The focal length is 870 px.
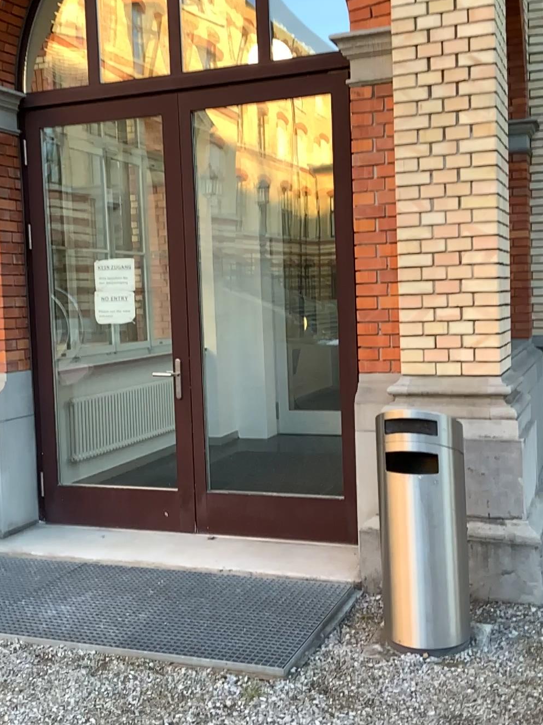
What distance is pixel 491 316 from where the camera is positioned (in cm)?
436

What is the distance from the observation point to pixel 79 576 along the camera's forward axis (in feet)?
15.9

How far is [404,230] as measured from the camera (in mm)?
4508

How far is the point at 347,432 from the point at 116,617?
61.5 inches

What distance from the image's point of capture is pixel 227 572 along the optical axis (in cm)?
484

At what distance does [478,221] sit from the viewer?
434 cm

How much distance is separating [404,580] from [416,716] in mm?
626

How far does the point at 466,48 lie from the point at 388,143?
1.99 ft

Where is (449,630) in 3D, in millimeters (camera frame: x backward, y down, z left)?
(-3782, 1146, -767)

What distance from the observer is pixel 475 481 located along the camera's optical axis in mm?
4331

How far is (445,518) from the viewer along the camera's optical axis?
3733 mm

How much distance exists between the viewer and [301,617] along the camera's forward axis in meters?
4.09

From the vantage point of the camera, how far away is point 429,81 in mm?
4373

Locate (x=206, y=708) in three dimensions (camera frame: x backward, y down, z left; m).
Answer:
(-3.36, 1.30, 0.24)

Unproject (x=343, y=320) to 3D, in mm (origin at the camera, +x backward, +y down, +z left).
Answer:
(-4843, -233, -397)
